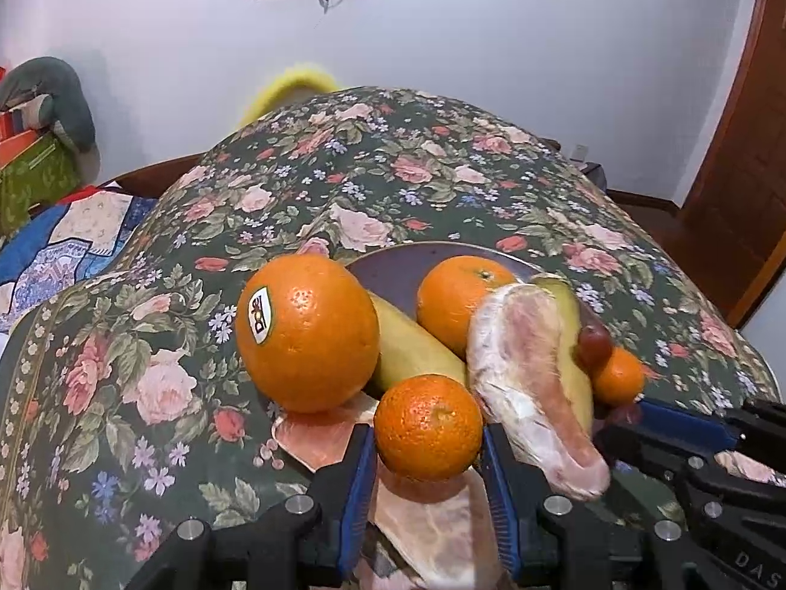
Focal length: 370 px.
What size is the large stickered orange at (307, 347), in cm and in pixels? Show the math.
Actual size: about 6.4 cm
Edge pixels: (307, 254), (307, 412)
Size in pixels = 412 - 254 = 158 px
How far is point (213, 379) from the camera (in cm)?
17.5
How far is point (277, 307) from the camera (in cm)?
12.5
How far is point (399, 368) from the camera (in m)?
0.169
